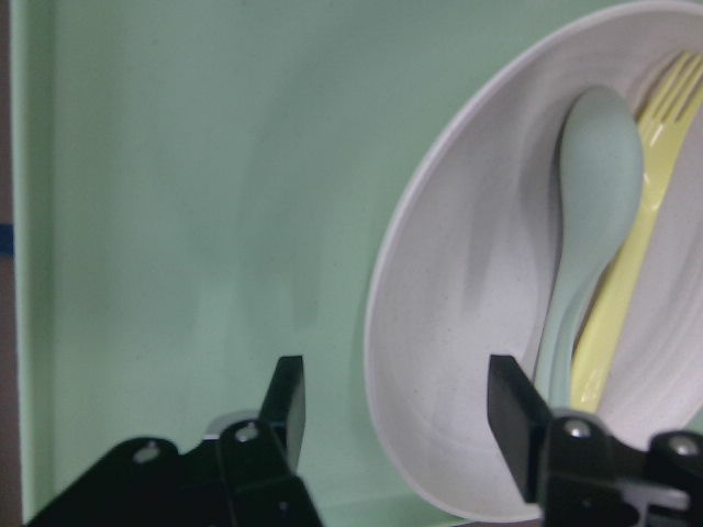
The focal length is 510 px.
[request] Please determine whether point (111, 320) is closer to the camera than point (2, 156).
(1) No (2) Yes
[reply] (1)
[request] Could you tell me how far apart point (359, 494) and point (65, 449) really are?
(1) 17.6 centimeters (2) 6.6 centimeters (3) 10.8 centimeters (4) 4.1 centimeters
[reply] (3)
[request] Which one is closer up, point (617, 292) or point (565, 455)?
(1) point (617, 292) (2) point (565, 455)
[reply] (2)
